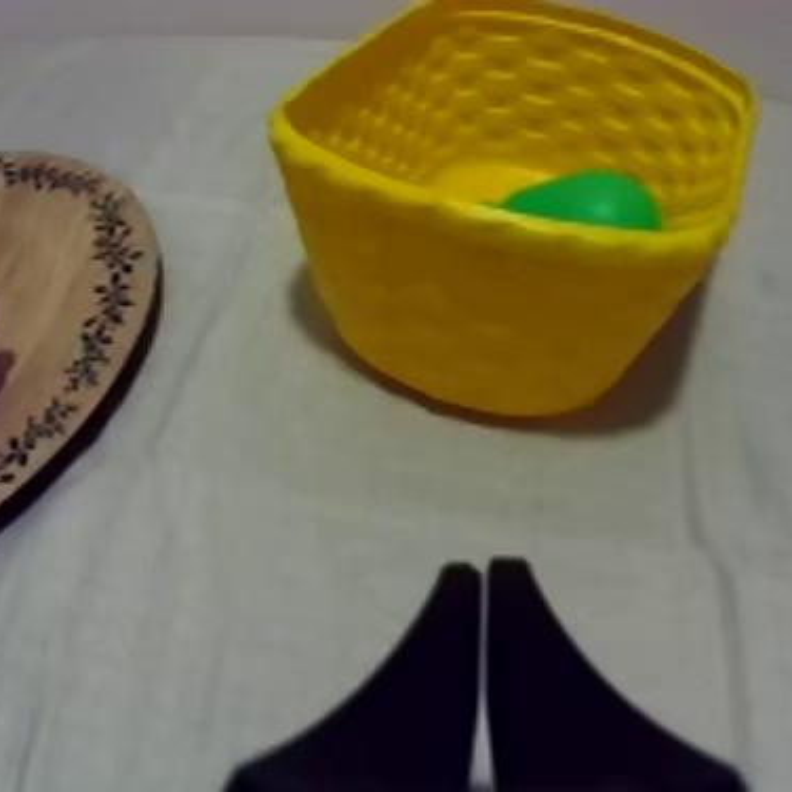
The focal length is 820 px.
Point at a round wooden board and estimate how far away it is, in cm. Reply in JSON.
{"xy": [32, 236], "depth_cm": 37.8}
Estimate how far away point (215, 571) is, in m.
0.278
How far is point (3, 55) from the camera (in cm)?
53.8
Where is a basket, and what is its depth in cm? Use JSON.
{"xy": [500, 95], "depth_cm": 44.5}
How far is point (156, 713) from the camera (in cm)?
23.7
